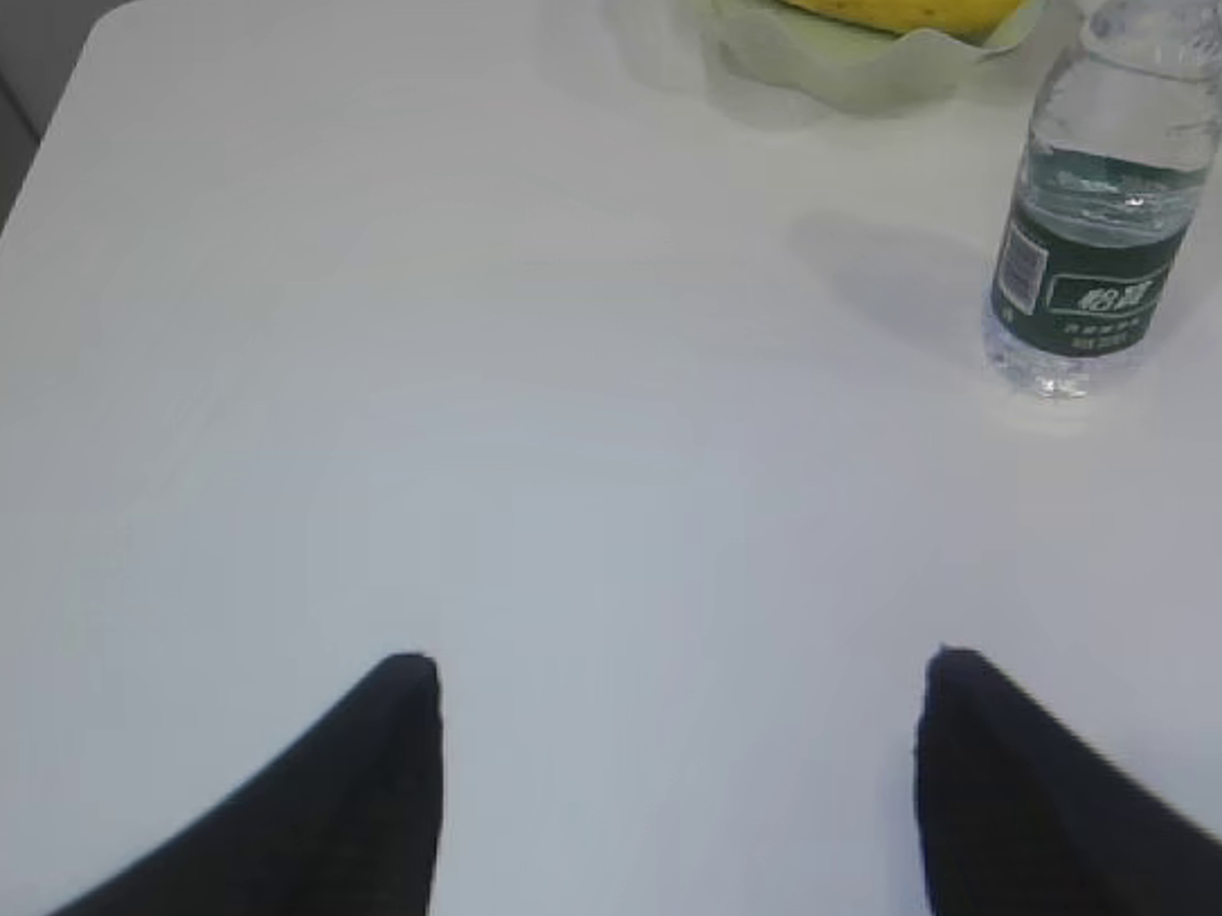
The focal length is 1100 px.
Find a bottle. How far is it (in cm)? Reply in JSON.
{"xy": [1130, 115], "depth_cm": 33.2}
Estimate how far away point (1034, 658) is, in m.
0.359
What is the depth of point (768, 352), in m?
0.444
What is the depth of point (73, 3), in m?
1.152
